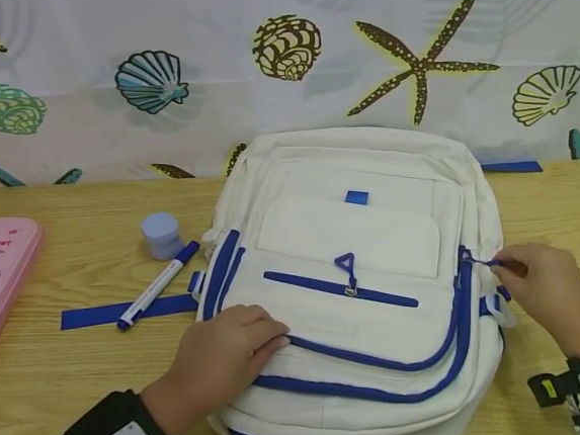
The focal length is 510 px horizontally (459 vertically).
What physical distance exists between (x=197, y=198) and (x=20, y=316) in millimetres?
265

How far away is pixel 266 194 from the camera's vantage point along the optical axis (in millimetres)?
640

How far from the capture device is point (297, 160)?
670 millimetres

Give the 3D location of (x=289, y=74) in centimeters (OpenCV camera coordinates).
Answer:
(-0.1, -19.9, 61.8)

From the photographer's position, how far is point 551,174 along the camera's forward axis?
77.1cm

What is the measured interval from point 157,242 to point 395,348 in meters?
0.32

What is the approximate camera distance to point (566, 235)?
679 millimetres

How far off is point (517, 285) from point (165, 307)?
38.7 cm

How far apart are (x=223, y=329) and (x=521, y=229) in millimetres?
463

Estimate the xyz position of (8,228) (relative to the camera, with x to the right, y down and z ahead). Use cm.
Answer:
(-34.3, 1.4, 63.7)

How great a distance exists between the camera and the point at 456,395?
469 millimetres

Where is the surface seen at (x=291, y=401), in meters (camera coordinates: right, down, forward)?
(0.002, 0.174, 0.458)

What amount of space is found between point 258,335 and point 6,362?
1.039ft

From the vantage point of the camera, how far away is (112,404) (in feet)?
1.34

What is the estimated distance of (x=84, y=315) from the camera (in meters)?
0.60

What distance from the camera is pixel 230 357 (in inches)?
16.21

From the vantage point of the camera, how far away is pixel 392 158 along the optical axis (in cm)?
65.6

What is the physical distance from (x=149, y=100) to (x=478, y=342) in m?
0.49
